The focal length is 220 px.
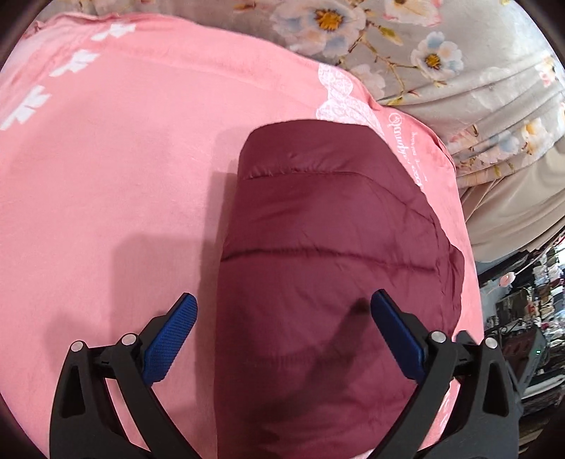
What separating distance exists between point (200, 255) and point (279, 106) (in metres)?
0.270

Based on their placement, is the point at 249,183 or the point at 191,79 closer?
the point at 249,183

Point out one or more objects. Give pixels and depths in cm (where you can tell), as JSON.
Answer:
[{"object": "pink blanket", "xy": [117, 170], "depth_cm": 16.1}, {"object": "beige bed skirt", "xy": [512, 212]}, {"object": "grey floral bedsheet", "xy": [441, 60]}, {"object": "maroon quilted puffer jacket", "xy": [328, 268], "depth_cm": 10.9}]

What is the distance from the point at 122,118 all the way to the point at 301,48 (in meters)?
0.456

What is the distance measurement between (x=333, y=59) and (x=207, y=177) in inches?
19.96

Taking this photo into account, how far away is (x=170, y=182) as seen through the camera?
0.597 ft

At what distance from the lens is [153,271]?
145 mm

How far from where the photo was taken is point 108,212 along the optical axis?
0.143 m

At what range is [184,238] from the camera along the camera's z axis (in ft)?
0.550

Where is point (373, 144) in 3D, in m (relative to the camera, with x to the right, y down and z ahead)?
(0.073, -0.068, 0.154)

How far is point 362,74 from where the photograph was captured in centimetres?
45.3

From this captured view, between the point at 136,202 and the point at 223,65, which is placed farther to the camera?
the point at 223,65

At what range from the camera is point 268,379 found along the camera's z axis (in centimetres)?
8.7

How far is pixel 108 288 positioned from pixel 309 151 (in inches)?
7.10

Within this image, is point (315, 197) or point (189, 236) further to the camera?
point (189, 236)

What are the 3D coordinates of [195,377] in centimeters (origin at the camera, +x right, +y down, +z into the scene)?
(-6.4, 10.9, 12.3)

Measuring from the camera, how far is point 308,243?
11.2cm

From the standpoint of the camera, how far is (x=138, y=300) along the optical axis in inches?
5.12
